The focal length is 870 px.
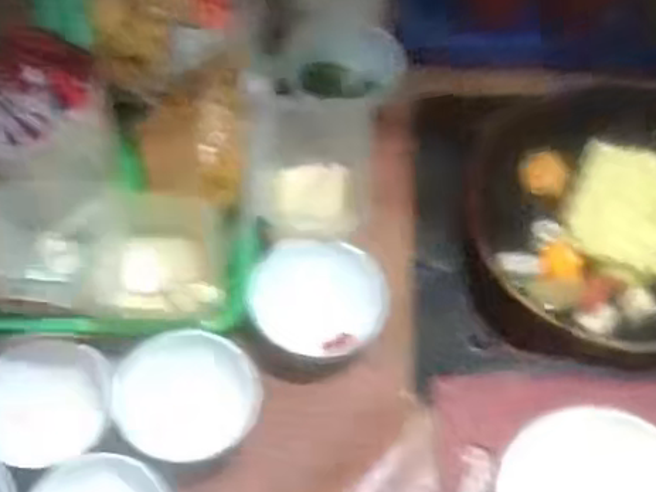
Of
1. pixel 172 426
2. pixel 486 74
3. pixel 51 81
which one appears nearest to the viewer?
pixel 172 426

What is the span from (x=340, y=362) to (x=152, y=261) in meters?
0.167

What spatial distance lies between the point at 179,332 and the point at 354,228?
156 mm

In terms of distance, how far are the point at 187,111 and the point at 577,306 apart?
0.332 meters

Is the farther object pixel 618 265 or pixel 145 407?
pixel 618 265

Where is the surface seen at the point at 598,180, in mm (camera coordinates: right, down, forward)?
(210, -49, 683)

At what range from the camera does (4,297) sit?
59.4cm

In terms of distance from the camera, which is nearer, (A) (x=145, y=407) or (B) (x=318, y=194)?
(A) (x=145, y=407)

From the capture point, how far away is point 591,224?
0.678m

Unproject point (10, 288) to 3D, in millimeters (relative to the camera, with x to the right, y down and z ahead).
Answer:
(-221, 31, 605)

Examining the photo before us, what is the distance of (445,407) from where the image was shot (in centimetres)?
62.2

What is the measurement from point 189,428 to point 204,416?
0.54 inches

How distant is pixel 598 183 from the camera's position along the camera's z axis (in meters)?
0.682

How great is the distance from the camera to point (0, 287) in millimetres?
595

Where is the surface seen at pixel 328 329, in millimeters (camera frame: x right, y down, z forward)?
(0, 63, 638)

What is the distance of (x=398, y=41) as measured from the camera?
76.7cm

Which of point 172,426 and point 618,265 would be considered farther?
point 618,265

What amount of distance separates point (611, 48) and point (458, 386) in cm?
35.4

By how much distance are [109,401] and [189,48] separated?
11.23 inches

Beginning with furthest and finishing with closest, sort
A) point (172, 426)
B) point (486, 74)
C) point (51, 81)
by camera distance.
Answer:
point (486, 74) > point (51, 81) > point (172, 426)

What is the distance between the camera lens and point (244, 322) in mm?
620

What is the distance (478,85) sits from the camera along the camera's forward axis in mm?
775

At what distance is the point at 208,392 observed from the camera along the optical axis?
0.584 meters
